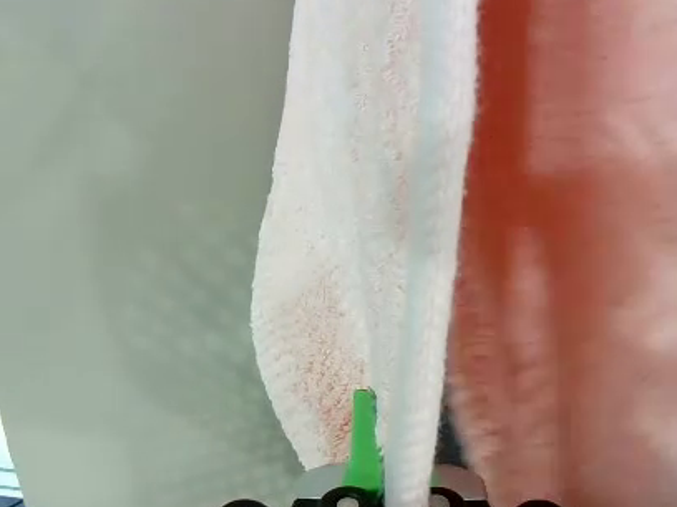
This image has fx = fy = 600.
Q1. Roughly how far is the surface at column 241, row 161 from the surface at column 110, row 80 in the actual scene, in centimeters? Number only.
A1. 12.0

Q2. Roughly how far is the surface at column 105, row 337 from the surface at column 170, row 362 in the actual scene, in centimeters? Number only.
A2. 5.9

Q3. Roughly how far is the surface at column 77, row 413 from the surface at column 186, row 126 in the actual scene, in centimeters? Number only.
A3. 27.2

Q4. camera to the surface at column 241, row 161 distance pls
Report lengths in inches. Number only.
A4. 17.6

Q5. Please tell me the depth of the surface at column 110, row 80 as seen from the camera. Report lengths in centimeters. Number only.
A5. 42.0

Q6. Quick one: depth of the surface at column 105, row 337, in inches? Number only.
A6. 18.7

